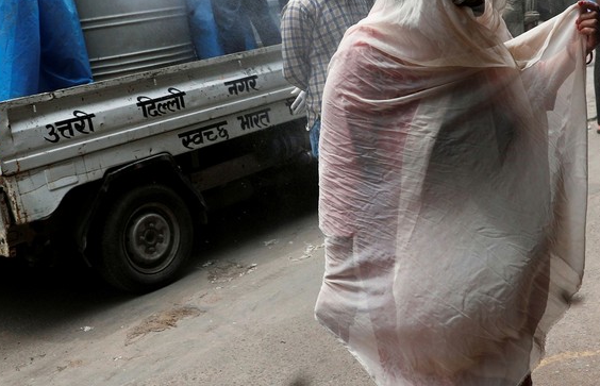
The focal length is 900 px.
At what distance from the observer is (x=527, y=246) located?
219cm

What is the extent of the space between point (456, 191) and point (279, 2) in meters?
4.46

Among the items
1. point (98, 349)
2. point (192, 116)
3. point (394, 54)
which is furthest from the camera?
point (192, 116)

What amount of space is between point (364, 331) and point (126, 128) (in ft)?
9.49

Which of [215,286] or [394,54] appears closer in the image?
[394,54]

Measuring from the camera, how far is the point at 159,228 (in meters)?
5.21

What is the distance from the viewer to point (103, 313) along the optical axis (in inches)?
194

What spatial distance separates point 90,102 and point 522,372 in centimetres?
313

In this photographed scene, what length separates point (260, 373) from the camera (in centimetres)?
379

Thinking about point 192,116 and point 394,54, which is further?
point 192,116

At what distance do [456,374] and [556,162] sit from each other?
67cm

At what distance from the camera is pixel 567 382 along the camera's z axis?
129 inches

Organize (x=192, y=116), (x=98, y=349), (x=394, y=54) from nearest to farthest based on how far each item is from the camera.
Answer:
(x=394, y=54) → (x=98, y=349) → (x=192, y=116)

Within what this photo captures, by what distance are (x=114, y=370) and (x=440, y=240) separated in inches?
92.0

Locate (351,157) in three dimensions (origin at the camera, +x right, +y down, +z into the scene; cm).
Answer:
(13, -9, 228)

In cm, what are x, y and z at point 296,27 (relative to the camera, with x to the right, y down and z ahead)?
(-2, -81, 434)

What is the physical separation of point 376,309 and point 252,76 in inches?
139

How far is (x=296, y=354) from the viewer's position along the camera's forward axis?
12.8 feet

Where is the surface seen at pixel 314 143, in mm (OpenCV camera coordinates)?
(76, -256, 4583)

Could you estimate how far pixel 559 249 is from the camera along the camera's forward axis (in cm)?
247

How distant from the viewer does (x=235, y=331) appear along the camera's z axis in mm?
4307

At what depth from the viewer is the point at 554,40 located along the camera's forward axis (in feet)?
8.07

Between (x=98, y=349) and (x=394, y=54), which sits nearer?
(x=394, y=54)
